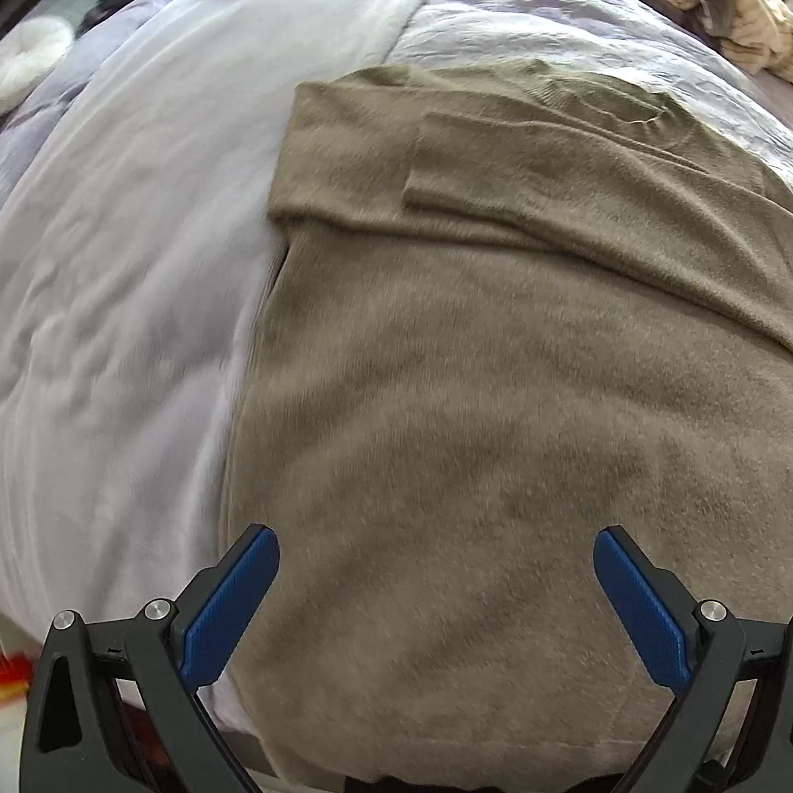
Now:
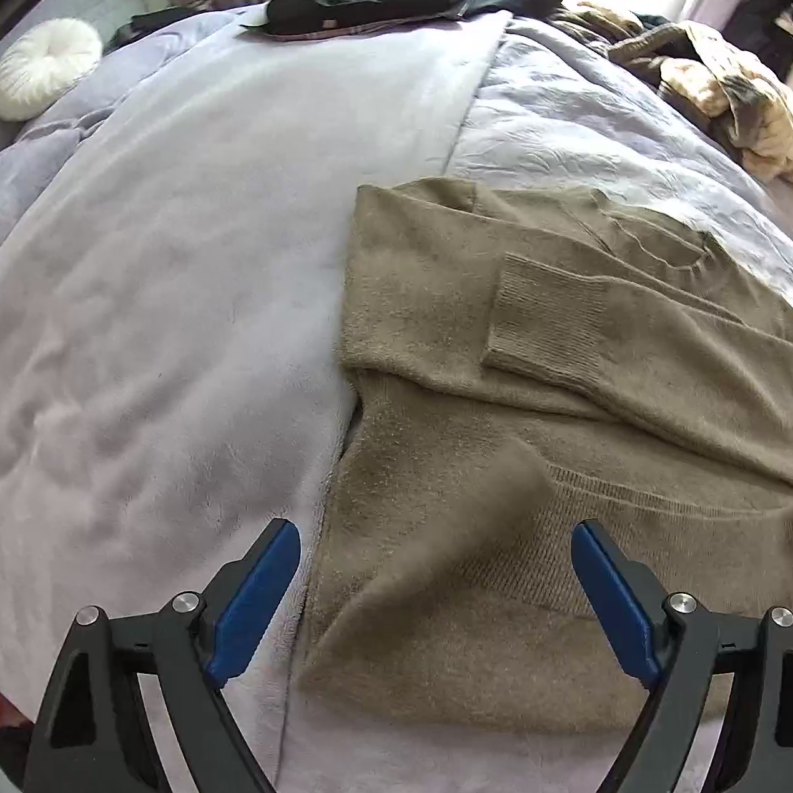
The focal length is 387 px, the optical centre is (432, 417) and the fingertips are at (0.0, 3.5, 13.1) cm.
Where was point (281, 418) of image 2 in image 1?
[220, 276]
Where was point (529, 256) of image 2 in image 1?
[453, 110]
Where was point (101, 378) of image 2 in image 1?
[81, 282]
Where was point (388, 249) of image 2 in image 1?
[318, 126]
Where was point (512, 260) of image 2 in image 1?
[433, 114]
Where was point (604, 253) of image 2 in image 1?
[538, 106]
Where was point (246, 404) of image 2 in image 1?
[193, 271]
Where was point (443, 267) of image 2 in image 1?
[368, 131]
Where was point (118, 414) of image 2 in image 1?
[94, 304]
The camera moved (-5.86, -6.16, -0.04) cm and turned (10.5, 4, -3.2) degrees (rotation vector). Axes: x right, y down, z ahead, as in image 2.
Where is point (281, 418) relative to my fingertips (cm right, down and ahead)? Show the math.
Match in image 1: (220, 276)
Lens distortion: too large to triangulate
Depth by eye ≈ 21.7 cm
Right of the camera ≈ -8.9 cm
Down from the camera ≈ 0.1 cm
Offset = (right, down, depth) - fingertips = (-8.9, 0.1, 21.7) - (0.0, 3.5, 13.1) = (-8.9, -3.4, 8.6) cm
Is that point where the fingertips would close? no
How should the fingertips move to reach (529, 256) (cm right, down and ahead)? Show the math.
Match in image 1: (453, 110)
Lens distortion: large, but it mostly cancels out here
With the camera's turn undone = (453, 110) rotated by (-10.5, -4, 3.2) degrees = (438, 213)
Disparity in x = 438 - 529 = -91 px
Pixels from centre = 438 - 432 = 6 px
Depth = (focal length * move right - pixels from centre * move ahead) / disparity = (387 * (-5.86) - 6 * (-0.04)) / (-91) = (-2267.82 - (-0.24)) / (-91) = -2267.58 / (-91) = 24.9 cm
Right of the camera ≈ 6.8 cm
Down from the camera ≈ -11.3 cm
Offset = (right, down, depth) - fingertips = (6.8, -11.3, 24.9) - (0.0, 3.5, 13.1) = (6.8, -14.8, 11.8) cm
Is that point where the fingertips would close? no
